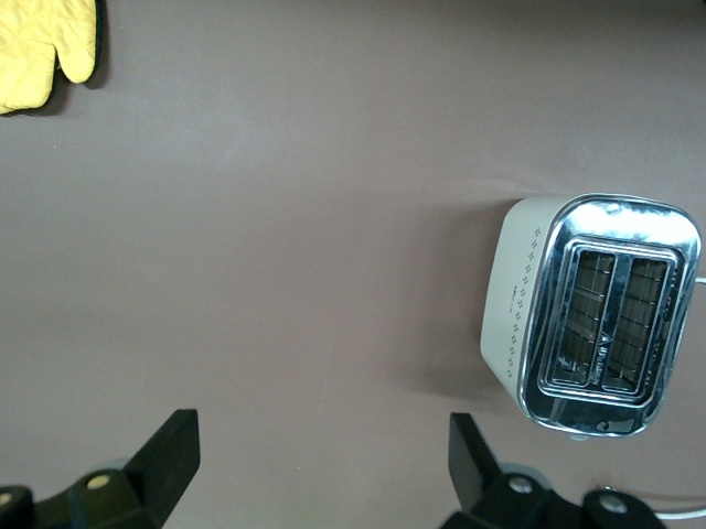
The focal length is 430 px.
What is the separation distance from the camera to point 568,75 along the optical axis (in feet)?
1.849

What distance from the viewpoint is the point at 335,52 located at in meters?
0.568

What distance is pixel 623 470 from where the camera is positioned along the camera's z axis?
2.089 ft

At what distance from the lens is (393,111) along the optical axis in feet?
1.891

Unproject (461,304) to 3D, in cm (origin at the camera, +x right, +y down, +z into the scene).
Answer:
(15.1, 5.5, 61.1)

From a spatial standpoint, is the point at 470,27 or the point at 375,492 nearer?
the point at 470,27

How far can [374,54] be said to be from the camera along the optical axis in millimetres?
567

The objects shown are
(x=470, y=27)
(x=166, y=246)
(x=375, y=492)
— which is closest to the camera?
(x=470, y=27)

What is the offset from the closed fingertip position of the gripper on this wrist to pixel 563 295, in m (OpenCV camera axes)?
(0.218, -0.030, 0.261)

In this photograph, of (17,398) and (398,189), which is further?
(17,398)

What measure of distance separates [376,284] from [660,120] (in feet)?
1.450

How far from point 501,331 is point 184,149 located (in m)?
0.485

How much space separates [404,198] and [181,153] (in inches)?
12.46

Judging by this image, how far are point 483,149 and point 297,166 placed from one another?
0.256 m

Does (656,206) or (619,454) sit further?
(619,454)

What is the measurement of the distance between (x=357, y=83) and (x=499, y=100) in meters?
0.191

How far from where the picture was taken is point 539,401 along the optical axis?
44.3 centimetres

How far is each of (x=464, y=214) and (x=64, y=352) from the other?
24.62 inches

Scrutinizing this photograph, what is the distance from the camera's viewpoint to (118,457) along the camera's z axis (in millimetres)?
659

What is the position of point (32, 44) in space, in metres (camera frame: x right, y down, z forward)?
(-0.417, -0.286, 0.547)

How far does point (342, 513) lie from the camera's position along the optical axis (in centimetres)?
66.2

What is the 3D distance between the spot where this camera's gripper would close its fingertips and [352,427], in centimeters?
51.1

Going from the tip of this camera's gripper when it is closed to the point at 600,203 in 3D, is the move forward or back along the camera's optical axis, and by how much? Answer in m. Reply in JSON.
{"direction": "forward", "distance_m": 0.249}

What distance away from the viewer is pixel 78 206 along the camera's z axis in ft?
1.988

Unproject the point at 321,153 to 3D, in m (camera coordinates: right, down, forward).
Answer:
(-0.047, -0.155, 0.587)

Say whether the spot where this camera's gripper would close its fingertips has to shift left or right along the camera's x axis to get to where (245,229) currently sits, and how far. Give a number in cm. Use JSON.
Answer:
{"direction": "left", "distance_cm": 14.5}

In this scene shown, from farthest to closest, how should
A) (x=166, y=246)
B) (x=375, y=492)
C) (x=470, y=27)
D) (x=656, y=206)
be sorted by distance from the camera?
(x=375, y=492), (x=166, y=246), (x=470, y=27), (x=656, y=206)
